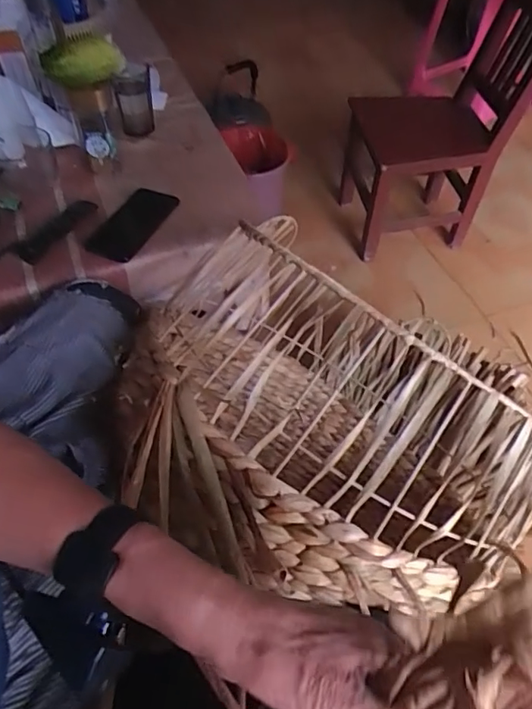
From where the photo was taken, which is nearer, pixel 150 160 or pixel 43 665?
pixel 43 665

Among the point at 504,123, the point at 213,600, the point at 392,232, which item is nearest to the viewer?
the point at 213,600

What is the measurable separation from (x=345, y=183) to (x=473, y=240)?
389mm

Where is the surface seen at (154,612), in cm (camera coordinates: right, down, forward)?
(-6.2, 14.5, 29.2)

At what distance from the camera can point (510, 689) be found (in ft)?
0.820

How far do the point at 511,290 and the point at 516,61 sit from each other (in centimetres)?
54.7

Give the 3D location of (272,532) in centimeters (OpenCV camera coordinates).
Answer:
(0.6, 15.9, 46.1)

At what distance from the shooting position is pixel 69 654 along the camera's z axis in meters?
0.310

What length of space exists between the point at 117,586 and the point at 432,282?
46.58 inches

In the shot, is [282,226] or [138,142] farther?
[138,142]

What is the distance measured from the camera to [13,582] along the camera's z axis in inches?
14.15

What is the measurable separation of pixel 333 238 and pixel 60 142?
27.54 inches

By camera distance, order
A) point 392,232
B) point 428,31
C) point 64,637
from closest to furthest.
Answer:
point 64,637, point 392,232, point 428,31

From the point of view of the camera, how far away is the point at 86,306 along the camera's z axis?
64.6cm

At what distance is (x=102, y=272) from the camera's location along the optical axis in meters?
0.762

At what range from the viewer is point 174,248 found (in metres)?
0.751

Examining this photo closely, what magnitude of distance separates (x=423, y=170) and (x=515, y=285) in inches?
17.15

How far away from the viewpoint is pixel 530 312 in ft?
4.072

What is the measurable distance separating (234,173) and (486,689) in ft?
2.793

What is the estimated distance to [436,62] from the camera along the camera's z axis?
188.9 centimetres

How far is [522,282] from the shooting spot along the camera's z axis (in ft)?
4.481

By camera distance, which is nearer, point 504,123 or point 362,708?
point 362,708

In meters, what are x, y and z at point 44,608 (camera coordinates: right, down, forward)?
(-0.138, 0.158, 0.323)
